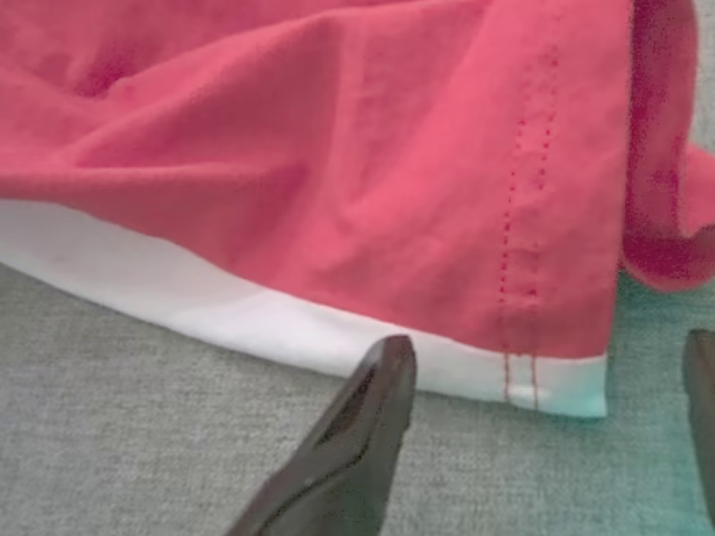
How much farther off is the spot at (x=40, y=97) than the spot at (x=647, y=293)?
1.6 inches
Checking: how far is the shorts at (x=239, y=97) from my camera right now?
5.7 inches
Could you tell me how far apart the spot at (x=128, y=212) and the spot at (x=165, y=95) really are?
1.2 inches
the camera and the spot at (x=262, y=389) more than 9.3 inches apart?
No
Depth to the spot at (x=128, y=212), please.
6.0 inches
